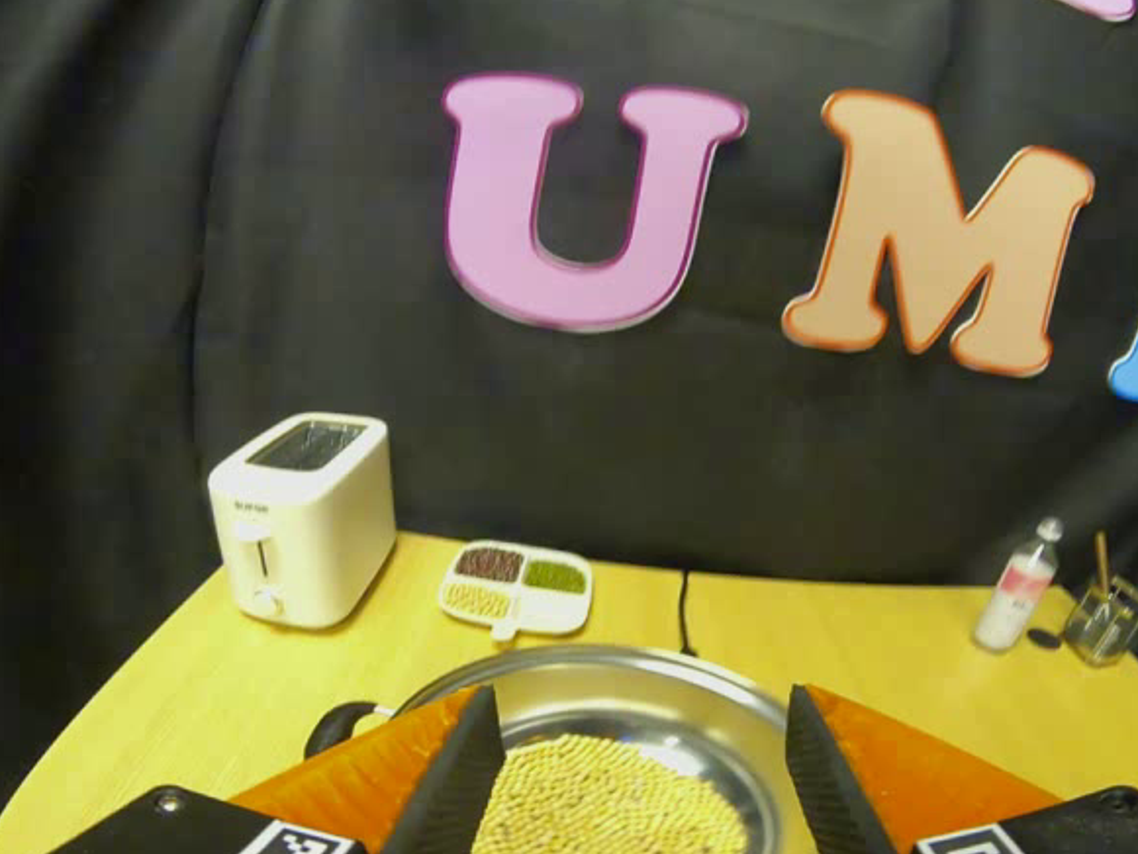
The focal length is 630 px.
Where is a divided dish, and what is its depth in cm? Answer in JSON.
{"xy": [518, 588], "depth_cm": 62.6}
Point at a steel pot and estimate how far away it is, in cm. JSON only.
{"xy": [649, 686], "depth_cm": 40.2}
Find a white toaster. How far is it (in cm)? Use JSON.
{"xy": [304, 514], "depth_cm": 45.2}
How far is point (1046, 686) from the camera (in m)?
0.539
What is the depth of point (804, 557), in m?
0.743
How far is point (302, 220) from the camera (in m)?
0.581
